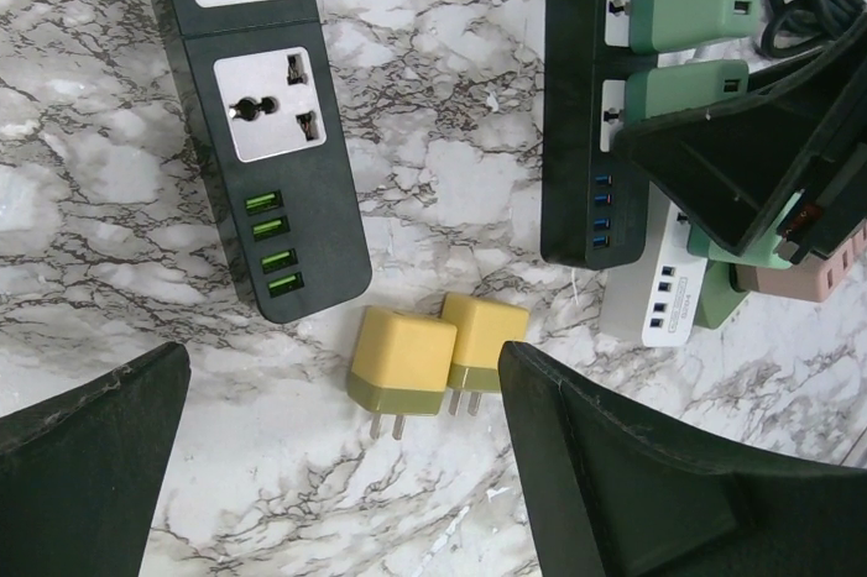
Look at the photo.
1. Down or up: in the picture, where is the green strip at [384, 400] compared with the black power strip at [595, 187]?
down
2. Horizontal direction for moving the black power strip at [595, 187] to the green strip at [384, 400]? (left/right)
left
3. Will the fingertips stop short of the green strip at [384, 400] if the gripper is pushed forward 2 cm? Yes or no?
yes
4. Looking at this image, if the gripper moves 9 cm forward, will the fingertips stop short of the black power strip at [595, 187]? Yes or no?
yes
